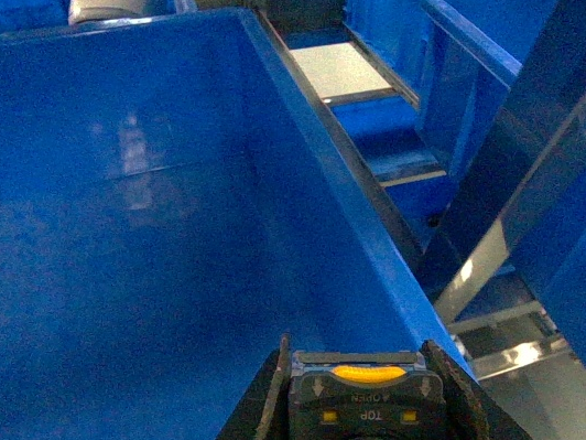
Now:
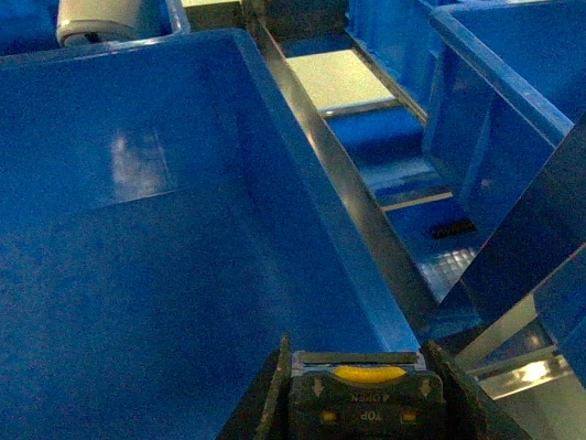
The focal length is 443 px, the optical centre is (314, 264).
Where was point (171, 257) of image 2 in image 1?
[177, 223]
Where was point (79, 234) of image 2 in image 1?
[90, 202]
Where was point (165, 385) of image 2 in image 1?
[172, 333]
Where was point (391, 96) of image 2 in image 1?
[387, 85]
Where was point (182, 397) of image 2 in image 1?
[187, 344]
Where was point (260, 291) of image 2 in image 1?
[260, 253]
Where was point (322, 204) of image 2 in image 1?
[317, 150]
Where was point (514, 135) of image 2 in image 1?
[497, 103]
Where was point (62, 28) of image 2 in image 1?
[74, 15]
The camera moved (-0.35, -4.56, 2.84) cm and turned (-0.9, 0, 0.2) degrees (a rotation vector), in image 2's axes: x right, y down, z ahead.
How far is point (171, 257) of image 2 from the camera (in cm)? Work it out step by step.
In image 1: (177, 223)
Lens distortion: small
With the camera's turn undone = (177, 223) rotated by (0.9, 0, -0.2) degrees = (177, 216)
Shift in y = 216 - 257 = -41 px
Pixels from centre = 216 - 264 = -48 px
Depth = (focal length * move down - pixels from centre * move ahead) / shift = (443 * (-4.56) - (-48) * 2.84) / (-41) = (-2020.08 - (-136.32)) / (-41) = -1883.76 / (-41) = 45.9 cm
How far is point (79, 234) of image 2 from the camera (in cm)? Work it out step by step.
In image 1: (90, 202)
Lens distortion: small
With the camera's turn undone = (90, 202) rotated by (0.9, 0, -0.2) degrees = (89, 196)
Shift in y = 196 - 234 = -38 px
Pixels from centre = 196 - 264 = -68 px
Depth = (focal length * move down - pixels from centre * move ahead) / shift = (443 * (-4.56) - (-68) * 2.84) / (-38) = (-2020.08 - (-193.12)) / (-38) = -1826.96 / (-38) = 48.1 cm
